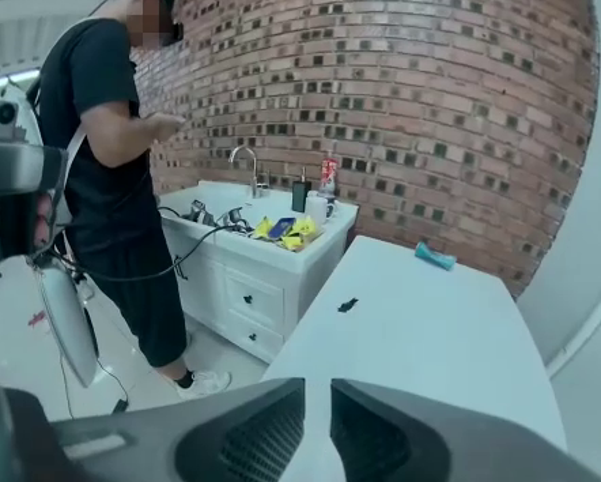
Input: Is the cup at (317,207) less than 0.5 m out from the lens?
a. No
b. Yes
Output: a
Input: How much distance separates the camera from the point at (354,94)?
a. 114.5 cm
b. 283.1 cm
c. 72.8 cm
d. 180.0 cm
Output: c
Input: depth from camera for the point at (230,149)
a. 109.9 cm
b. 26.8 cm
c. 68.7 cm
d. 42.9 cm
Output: a
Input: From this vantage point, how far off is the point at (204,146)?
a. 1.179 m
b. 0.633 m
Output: a
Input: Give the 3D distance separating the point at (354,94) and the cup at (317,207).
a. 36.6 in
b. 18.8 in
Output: b
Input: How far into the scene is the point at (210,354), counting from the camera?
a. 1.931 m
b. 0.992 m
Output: b
